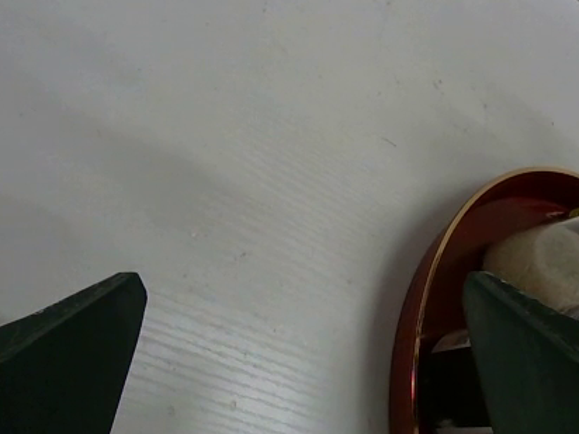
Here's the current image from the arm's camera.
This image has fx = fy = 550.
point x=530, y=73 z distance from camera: 403 millimetres.
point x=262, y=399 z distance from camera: 219 millimetres.
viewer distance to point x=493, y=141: 352 millimetres.
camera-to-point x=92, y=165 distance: 217 millimetres.
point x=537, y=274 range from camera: 264 millimetres.
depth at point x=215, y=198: 239 millimetres.
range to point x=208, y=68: 259 millimetres.
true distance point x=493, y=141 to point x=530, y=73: 90 millimetres.
